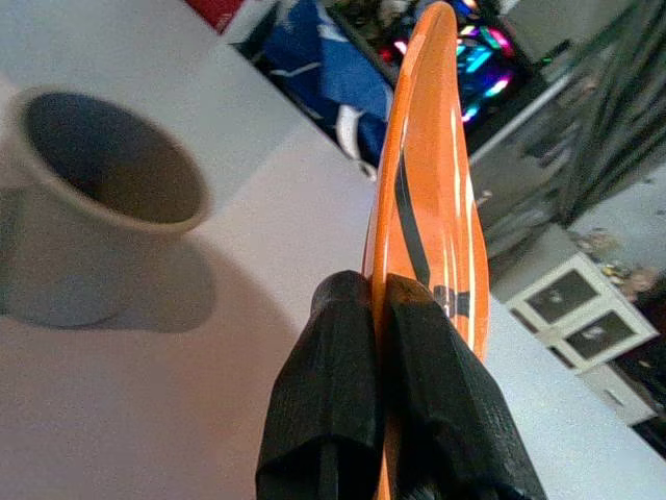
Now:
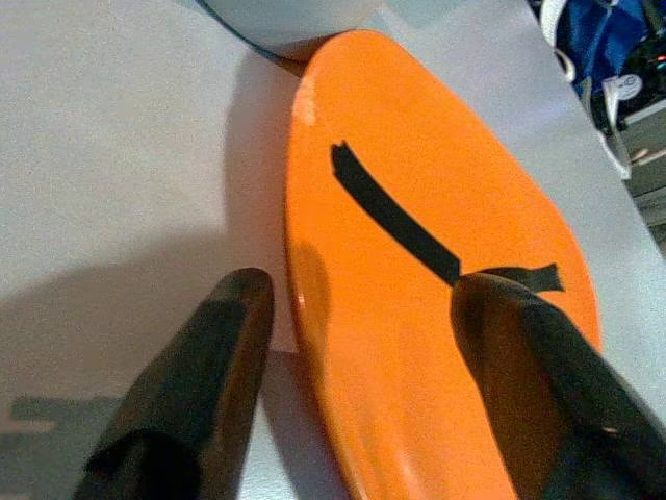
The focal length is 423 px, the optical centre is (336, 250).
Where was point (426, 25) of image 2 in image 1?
[215, 206]
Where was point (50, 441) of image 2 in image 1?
out of view
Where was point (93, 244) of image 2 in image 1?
out of view
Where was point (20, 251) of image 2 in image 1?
out of view
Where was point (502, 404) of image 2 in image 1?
on the gripper
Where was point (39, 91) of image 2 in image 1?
out of view
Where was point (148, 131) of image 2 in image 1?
out of view
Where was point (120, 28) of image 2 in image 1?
out of view
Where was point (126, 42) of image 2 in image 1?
out of view
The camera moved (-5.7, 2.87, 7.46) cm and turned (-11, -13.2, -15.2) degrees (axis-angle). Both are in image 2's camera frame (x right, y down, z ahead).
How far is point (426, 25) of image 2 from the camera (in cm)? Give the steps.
Same point in image 1: (215, 206)
Lens distortion: small
Without the rotation = (215, 206) rotated by (11, 13.2, 15.2) degrees = (338, 107)
Disparity in x = 338 - 426 = -88 px
Pixels from centre = 338 - 336 = 2 px
Depth = (focal length * move right - pixels from centre * move ahead) / disparity = (423 * (-5.7) - 2 * 7.46) / (-88) = (-2411.1 - 14.92) / (-88) = -2426.02 / (-88) = 27.6 cm
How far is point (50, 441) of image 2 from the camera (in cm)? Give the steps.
Same point in image 1: out of view, so can't triangulate
Depth ≈ 7.2 cm
